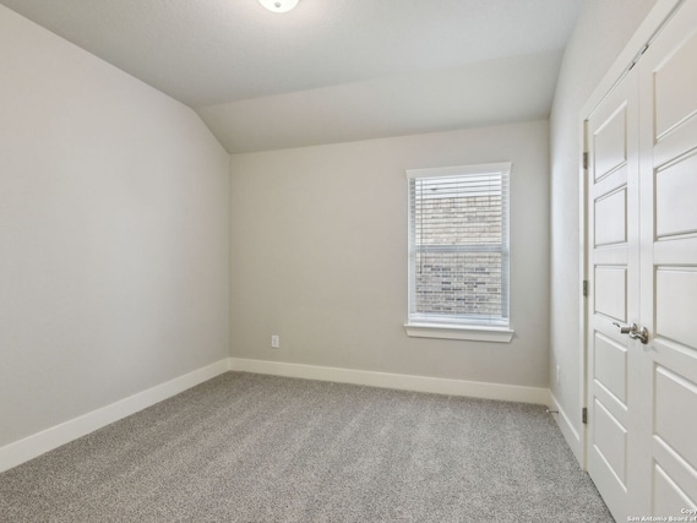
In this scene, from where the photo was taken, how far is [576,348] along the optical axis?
2.36m

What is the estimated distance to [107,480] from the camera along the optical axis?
202cm

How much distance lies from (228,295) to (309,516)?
2787 mm

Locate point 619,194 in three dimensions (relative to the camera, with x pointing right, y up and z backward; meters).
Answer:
(1.22, 0.30, -1.70)

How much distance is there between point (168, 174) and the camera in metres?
3.33

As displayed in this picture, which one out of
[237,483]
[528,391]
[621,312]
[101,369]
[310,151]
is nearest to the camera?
[621,312]

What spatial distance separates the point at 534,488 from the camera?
78.5 inches

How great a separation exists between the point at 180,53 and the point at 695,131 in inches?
117

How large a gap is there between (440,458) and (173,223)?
2.90 m

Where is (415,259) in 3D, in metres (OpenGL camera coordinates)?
(0.65, 0.02, -3.59)

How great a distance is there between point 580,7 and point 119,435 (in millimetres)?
4052

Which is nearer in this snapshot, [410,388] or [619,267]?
[619,267]

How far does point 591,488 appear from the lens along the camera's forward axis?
1.98 meters

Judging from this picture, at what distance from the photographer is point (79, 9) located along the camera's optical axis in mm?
2204

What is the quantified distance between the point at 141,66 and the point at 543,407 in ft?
13.8

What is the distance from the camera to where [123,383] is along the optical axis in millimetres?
2883

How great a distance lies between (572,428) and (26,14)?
4247 mm

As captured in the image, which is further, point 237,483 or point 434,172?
point 434,172

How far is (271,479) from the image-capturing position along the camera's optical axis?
2.05 metres

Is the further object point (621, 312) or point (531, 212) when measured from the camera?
point (531, 212)

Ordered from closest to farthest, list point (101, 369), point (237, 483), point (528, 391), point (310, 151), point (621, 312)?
1. point (621, 312)
2. point (237, 483)
3. point (101, 369)
4. point (528, 391)
5. point (310, 151)

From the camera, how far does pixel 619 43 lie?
1726mm

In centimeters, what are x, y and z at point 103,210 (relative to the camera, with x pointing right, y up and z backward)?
(-184, 39, -274)
